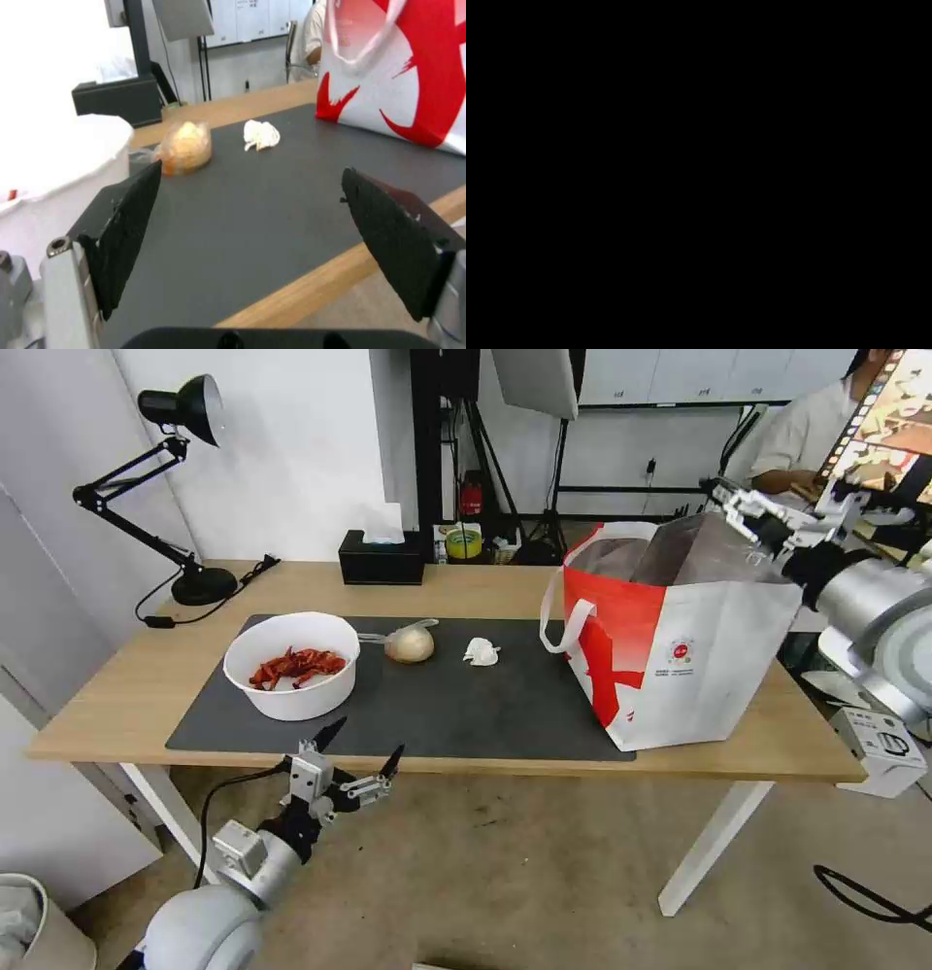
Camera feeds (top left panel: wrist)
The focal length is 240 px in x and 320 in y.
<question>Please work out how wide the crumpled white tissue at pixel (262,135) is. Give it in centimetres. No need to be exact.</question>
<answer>7 cm</answer>
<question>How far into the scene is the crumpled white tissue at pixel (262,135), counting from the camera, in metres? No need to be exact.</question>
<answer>0.44 m</answer>
